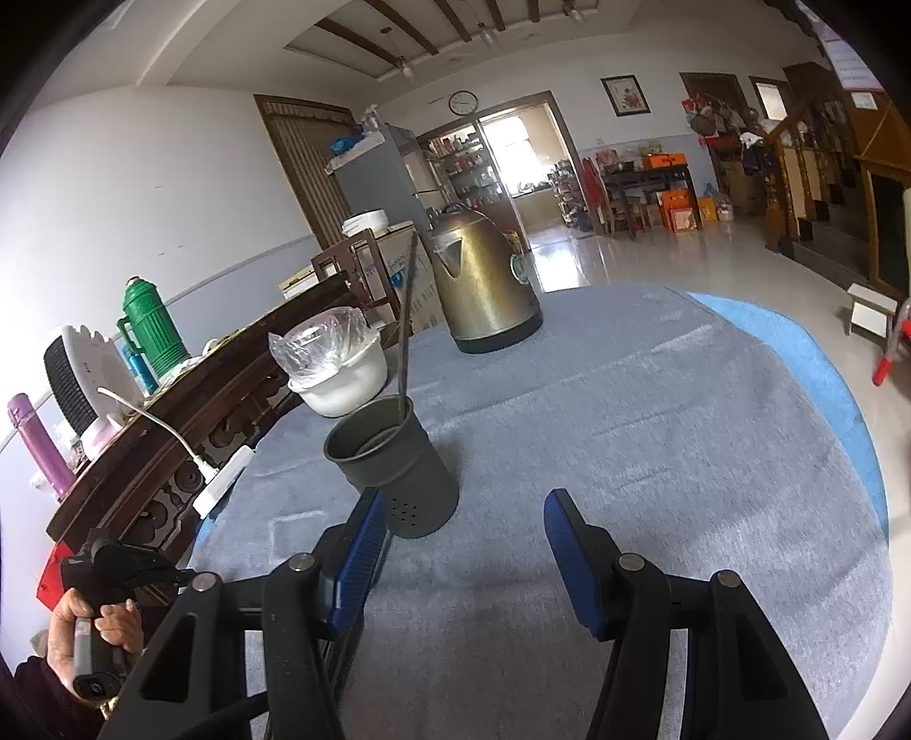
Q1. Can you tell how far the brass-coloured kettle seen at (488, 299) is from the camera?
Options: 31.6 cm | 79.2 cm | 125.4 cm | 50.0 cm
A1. 50.0 cm

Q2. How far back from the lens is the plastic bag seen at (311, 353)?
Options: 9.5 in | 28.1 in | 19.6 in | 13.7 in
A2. 19.6 in

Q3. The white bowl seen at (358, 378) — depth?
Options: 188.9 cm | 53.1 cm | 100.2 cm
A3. 53.1 cm

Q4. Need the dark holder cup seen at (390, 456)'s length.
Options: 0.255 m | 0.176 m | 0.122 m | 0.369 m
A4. 0.122 m

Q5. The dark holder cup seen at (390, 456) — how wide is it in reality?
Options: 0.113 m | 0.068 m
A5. 0.068 m

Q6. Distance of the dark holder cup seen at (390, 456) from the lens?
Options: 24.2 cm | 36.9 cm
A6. 24.2 cm

